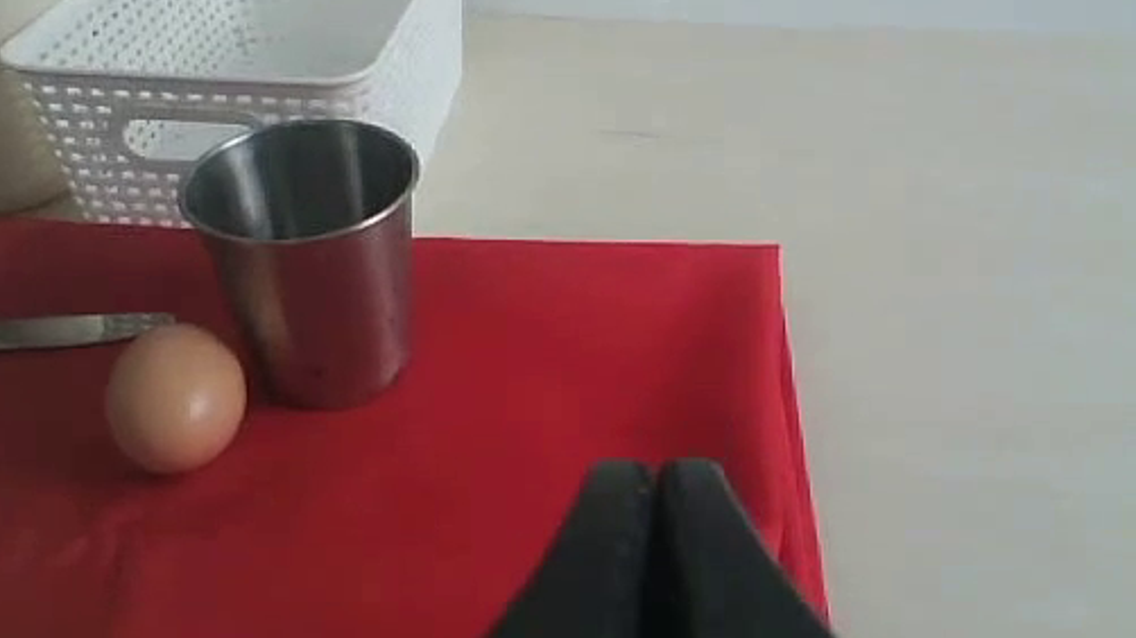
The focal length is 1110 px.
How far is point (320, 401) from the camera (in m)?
0.395
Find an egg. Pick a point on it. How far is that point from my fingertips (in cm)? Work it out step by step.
Where the fingertips would meet: at (642, 527), depth ~ 12.0 cm
Egg: at (177, 383), depth ~ 35.8 cm
Ahead = object depth - fingertip depth = 35.8 - 12.0 = 23.8 cm
Right of the fingertips ~ -14.9 cm
Down from the fingertips ~ 1.7 cm
Total distance = sqrt(ahead**2 + right**2 + down**2) = sqrt(23.8**2 + (-14.9)**2 + 1.7**2) = 28.1 cm
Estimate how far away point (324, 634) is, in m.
0.324
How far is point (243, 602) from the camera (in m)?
0.331
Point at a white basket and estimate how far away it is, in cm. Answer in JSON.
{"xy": [261, 10], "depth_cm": 62.6}
